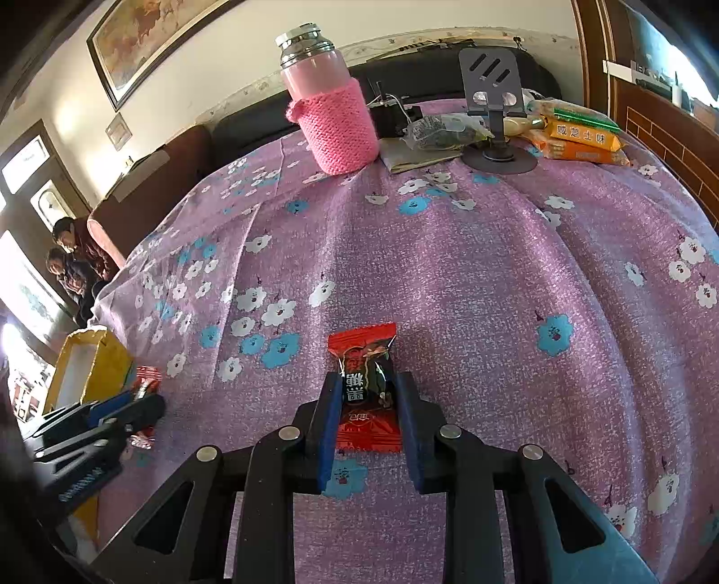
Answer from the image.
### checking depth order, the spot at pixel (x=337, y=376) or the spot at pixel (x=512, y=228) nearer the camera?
The spot at pixel (x=337, y=376)

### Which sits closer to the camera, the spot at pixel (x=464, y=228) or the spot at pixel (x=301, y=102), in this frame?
The spot at pixel (x=464, y=228)

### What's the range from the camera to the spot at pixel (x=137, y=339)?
Around 226 millimetres

